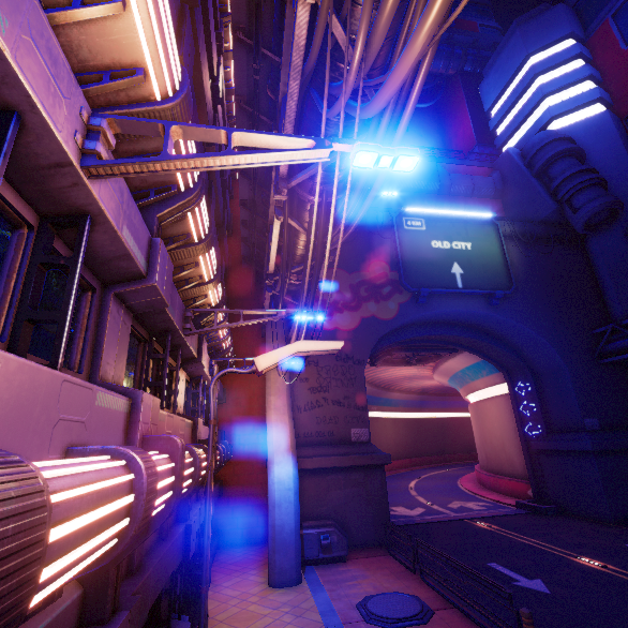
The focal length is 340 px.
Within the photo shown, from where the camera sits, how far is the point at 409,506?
82.4ft

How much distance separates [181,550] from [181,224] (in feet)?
23.3

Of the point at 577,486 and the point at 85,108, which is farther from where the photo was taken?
the point at 577,486

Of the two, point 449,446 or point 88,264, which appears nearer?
point 88,264

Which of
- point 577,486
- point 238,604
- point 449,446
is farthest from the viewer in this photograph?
point 449,446

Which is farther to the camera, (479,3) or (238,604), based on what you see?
(479,3)

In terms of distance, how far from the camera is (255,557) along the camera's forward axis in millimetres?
14851

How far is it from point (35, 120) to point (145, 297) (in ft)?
9.61

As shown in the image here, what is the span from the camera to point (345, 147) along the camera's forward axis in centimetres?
367

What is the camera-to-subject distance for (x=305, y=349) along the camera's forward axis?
4961 mm

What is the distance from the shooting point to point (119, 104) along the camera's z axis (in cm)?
406

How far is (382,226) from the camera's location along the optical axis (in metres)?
22.2

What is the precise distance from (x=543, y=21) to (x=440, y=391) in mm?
48403

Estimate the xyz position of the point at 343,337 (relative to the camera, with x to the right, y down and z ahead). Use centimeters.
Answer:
(168, 133, 1950)

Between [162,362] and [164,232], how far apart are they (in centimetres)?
305

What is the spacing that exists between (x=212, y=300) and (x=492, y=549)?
1623cm

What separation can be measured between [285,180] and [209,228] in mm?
2309

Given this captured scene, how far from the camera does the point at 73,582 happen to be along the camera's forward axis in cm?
366

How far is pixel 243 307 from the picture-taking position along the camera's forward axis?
2125 cm

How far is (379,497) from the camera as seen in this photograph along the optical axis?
16460mm

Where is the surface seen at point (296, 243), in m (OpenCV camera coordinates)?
(-0.59, -2.34, 11.50)

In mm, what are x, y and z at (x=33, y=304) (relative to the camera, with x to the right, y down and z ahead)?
(-2531, -80, 3092)

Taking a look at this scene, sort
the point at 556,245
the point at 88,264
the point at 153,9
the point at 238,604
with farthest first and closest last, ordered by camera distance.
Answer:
1. the point at 556,245
2. the point at 238,604
3. the point at 88,264
4. the point at 153,9
